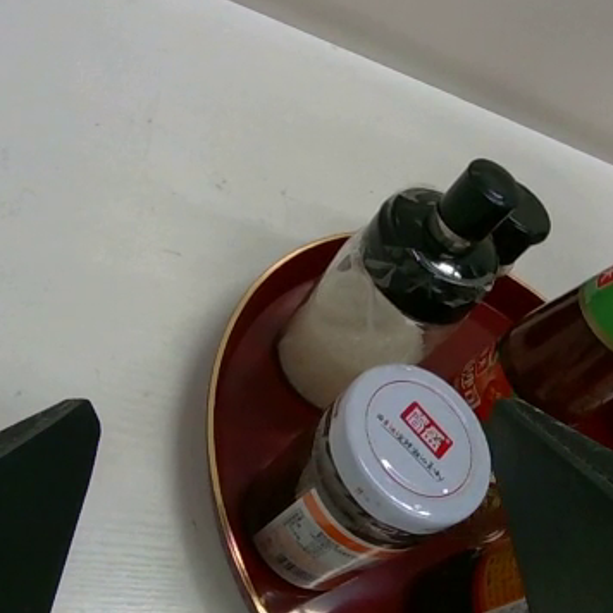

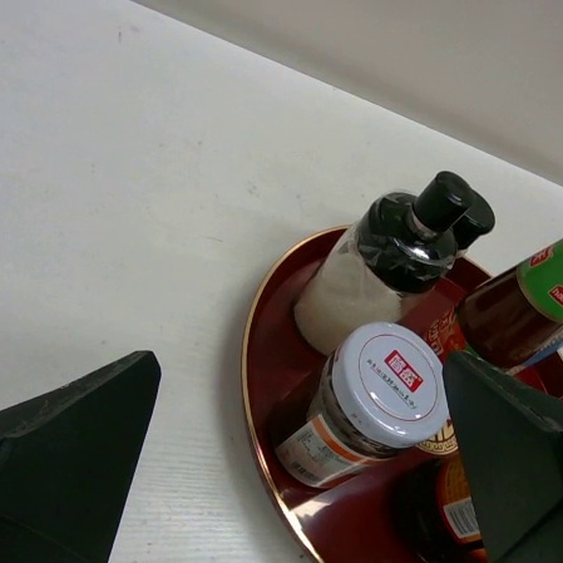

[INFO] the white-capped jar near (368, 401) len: 10.5 cm
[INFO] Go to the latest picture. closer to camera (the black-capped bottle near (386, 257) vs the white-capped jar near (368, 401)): the white-capped jar
